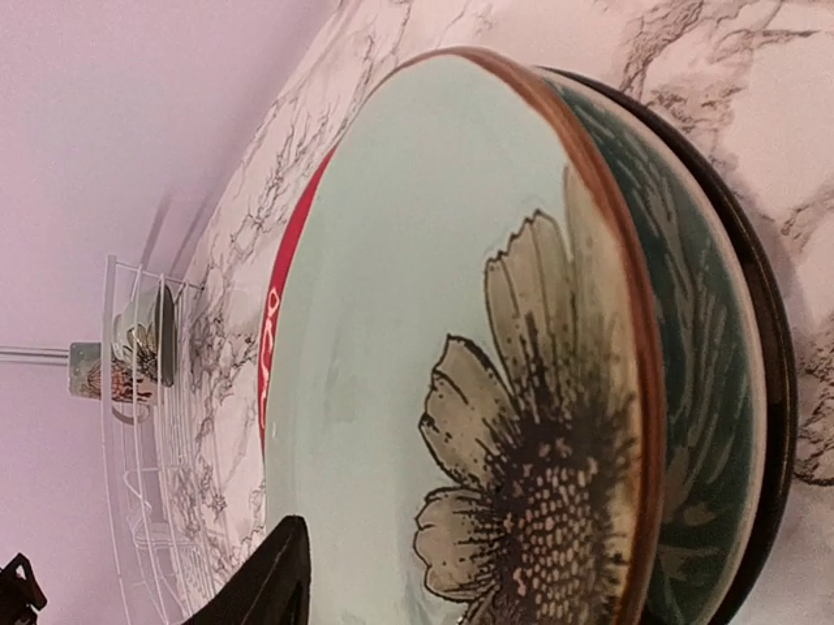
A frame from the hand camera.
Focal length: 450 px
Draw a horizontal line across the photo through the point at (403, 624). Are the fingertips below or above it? Above.
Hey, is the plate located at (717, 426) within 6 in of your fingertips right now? Yep.
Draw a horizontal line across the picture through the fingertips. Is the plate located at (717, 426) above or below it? Above.
